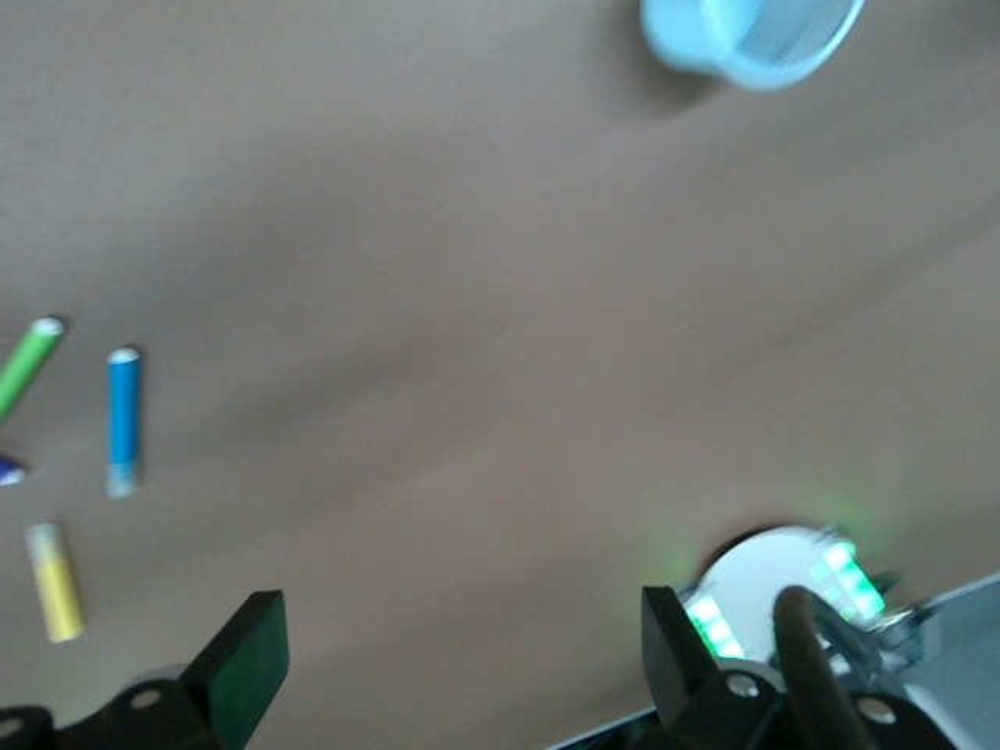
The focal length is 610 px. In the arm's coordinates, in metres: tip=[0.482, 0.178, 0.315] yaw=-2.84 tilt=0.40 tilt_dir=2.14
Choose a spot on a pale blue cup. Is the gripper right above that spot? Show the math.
Pale blue cup: at (755, 42)
Where the gripper would land: (434, 250)
Offset right in the image ≈ 0.210 m
Offset up in the image ≈ 0.133 m
Image right, in the arm's axes = (cos(yaw), sin(yaw)) = (cos(-2.84), sin(-2.84)) = (-0.955, -0.297)
Image up, in the arm's axes = (-sin(yaw), cos(yaw)) = (0.297, -0.955)
Move = offset right × image right + offset up × image up = 0.210 × (-0.955, -0.297) + 0.133 × (0.297, -0.955) = (-0.161, -0.189) m
New position = tip + move = (0.482, 0.178) + (-0.161, -0.189) = (0.321, -0.011) m
Length of the move = √((-0.161)² + (-0.189)²) = 0.248 m
Lined up (within 0.02 m)? 0.248 ≥ 0.02, so no
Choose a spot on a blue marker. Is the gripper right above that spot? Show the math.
Blue marker: at (122, 360)
Where the gripper would land: (434, 250)
Offset right in the image ≈ -0.232 m
Offset up in the image ≈ -0.065 m
Image right, in the arm's axes = (cos(yaw), sin(yaw)) = (cos(-2.84), sin(-2.84)) = (-0.955, -0.297)
Image up, in the arm's axes = (-sin(yaw), cos(yaw)) = (0.297, -0.955)
Move = offset right × image right + offset up × image up = -0.232 × (-0.955, -0.297) + (-0.065) × (0.297, -0.955) = (0.202, 0.131) m
New position = tip + move = (0.482, 0.178) + (0.202, 0.131) = (0.684, 0.309) m
Length of the move = √(0.202² + 0.131²) = 0.241 m
Lined up (within 0.02 m)? 0.241 ≥ 0.02, so no
